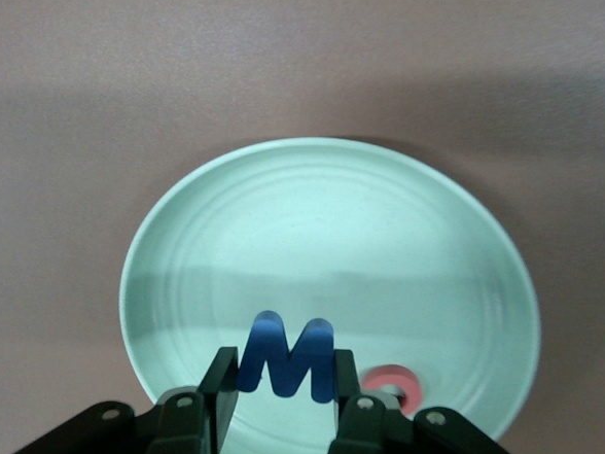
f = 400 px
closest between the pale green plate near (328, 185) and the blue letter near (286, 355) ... the blue letter
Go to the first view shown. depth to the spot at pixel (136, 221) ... 21.3 cm
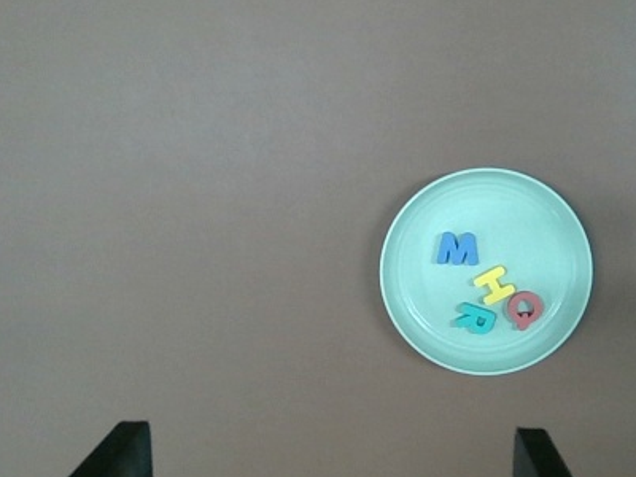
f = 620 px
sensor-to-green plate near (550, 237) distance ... 57.6 cm
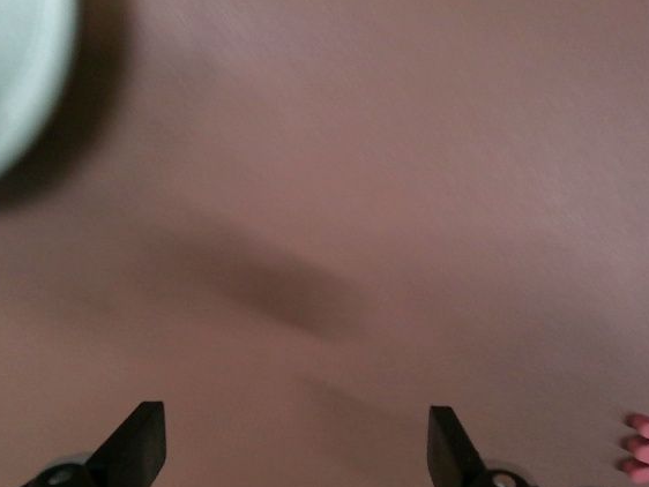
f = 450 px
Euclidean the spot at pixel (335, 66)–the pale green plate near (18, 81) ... 14.3 cm
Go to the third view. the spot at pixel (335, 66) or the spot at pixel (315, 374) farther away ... the spot at pixel (315, 374)
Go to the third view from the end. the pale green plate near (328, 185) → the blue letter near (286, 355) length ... 7.9 cm
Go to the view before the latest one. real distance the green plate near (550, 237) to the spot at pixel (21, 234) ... 54.0 cm
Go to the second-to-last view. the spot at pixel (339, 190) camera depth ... 60.9 cm
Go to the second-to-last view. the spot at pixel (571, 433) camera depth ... 60.6 cm
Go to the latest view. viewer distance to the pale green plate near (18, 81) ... 20.3 cm
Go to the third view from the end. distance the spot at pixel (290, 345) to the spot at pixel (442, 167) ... 12.0 cm
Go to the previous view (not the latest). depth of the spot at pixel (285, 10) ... 59.3 cm
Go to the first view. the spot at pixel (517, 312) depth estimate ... 17.2 cm
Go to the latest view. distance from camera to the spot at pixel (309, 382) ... 23.4 cm
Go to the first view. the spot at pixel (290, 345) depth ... 21.5 cm
